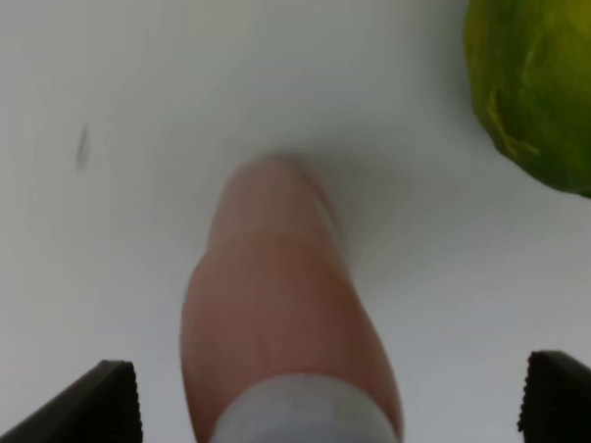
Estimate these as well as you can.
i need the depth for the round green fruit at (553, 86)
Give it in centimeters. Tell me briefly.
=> Roughly 11.8 cm from the viewpoint.
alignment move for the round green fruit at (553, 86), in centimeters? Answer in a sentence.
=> Correction is 4.3 cm to the right and 5.5 cm up.
